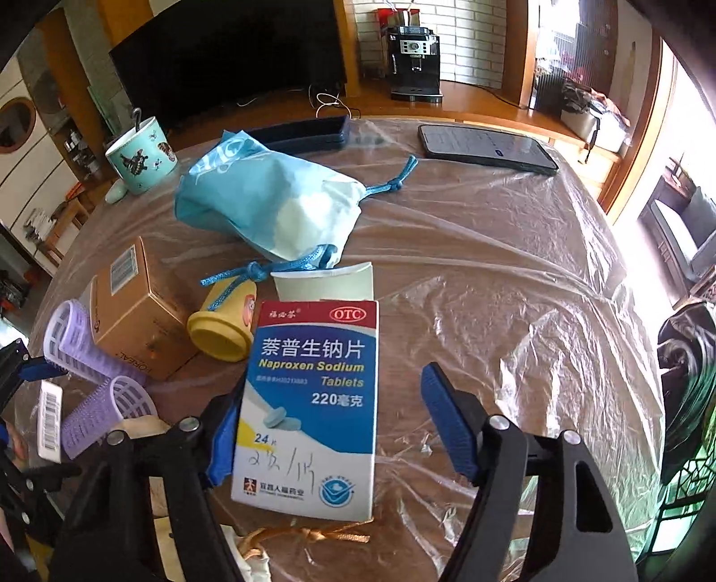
[request] The surface at [199, 318] vs the surface at [336, 113]: is the first one farther from the camera?
[reply] no
[request] The surface at [441, 488] vs the surface at [300, 98]: is the first one farther from the camera?
[reply] no
[request] The surface at [333, 275] vs the surface at [307, 420]: is the first one farther from the camera?
[reply] yes
[request] Guess how far the surface at [359, 529] is from the lens. [cm] No need to be exact. Digits only.
[reply] 9
[request] Between the surface at [359, 529] and the surface at [441, 488], what's the distance? [cm] No need to be exact. Digits only.
[reply] 4
